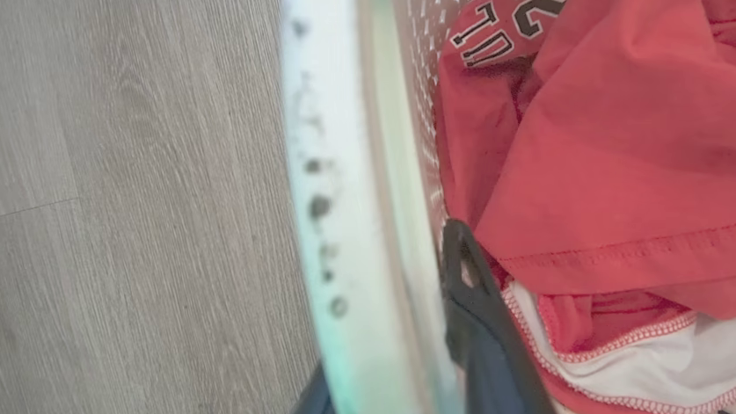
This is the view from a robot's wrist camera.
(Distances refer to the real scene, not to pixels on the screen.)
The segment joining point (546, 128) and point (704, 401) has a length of 12.3 centimetres.
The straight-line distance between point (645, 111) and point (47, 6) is 49.0 centimetres.
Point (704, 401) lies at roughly 14.6 centimetres from the camera.
